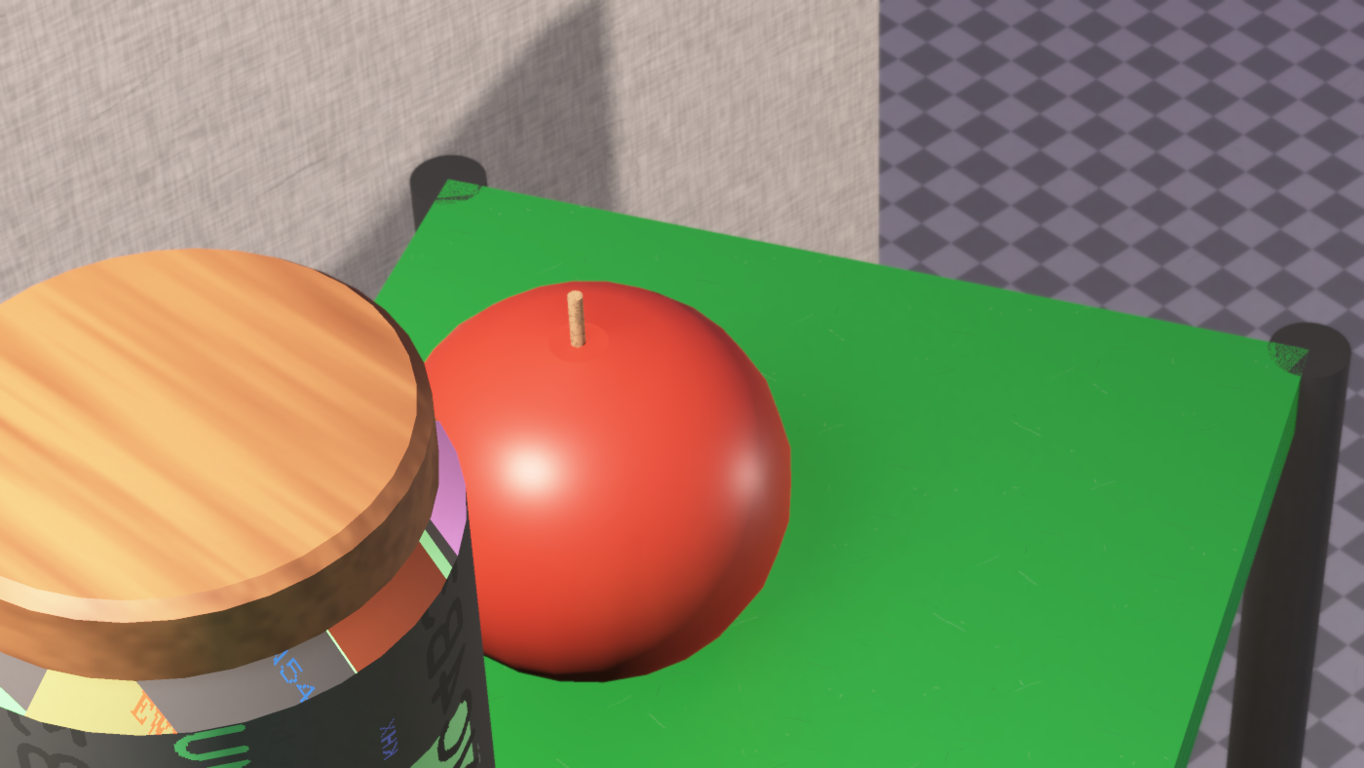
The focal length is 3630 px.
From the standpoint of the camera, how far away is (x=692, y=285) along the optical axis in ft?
2.304

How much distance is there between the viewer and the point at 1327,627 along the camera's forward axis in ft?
8.678

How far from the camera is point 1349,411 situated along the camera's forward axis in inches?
110.66

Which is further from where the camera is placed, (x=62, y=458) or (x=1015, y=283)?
(x=1015, y=283)

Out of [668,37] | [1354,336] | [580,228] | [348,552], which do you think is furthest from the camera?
[1354,336]

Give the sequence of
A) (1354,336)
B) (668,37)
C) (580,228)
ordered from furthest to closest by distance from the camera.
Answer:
1. (1354,336)
2. (668,37)
3. (580,228)

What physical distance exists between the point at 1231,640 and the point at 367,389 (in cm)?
219.9

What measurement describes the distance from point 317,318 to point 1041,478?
0.196 meters

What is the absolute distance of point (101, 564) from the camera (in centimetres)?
47.0

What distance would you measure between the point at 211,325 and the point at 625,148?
0.880m

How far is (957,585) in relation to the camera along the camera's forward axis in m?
0.641

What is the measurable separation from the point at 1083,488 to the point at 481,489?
0.126 meters

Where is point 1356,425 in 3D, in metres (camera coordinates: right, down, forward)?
(0.520, 0.032, 2.799)

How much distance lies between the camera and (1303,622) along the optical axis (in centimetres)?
72.3

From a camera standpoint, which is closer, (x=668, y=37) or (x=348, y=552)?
(x=348, y=552)

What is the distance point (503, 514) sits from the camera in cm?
58.6

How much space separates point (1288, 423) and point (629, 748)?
0.144 meters

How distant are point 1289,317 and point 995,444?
89.28 inches

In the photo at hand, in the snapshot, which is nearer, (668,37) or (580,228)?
(580,228)

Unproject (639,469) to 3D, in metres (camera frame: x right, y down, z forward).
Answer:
(-0.007, 0.014, 0.585)

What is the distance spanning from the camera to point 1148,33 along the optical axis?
3170 millimetres

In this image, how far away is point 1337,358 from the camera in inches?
26.79

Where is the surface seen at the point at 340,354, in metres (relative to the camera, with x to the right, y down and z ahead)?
(-0.047, -0.004, 0.498)
